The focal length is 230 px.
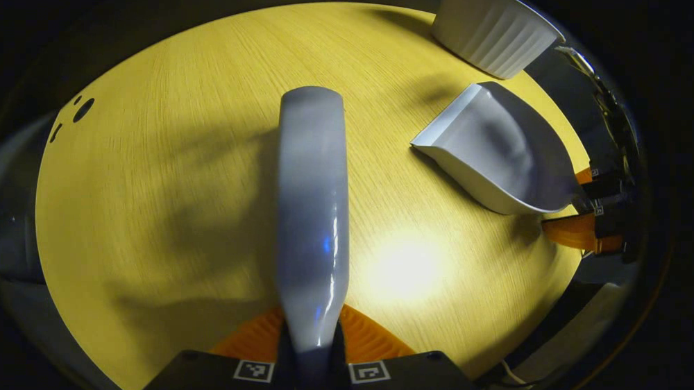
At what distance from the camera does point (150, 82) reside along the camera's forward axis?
0.131 m

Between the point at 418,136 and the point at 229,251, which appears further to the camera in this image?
the point at 418,136

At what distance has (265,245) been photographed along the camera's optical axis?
12.3 cm

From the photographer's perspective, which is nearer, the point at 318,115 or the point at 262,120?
the point at 318,115

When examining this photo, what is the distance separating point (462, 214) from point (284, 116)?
0.151m

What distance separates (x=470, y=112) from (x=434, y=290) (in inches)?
8.19

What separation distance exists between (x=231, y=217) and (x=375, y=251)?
0.095 metres

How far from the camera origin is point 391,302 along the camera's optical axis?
131 millimetres

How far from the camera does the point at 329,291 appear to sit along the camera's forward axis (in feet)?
0.280

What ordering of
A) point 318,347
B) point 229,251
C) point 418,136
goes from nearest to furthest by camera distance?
1. point 318,347
2. point 229,251
3. point 418,136

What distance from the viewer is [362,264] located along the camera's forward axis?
133mm

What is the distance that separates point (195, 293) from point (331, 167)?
0.122 m

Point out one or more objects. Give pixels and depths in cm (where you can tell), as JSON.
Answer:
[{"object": "small broom", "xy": [312, 210], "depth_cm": 9.2}, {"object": "dustpan", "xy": [495, 151], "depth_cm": 20.0}, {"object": "wooden table", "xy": [162, 182], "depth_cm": 11.5}, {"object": "white ribbed garbage bin", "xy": [491, 23]}]

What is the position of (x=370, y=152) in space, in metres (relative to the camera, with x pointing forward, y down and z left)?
(0.155, -0.034, -0.017)

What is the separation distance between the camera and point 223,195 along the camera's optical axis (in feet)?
0.408

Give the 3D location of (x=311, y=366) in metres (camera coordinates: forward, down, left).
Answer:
(0.073, 0.090, 0.012)

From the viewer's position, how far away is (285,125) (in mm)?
100

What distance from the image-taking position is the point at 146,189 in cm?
11.0
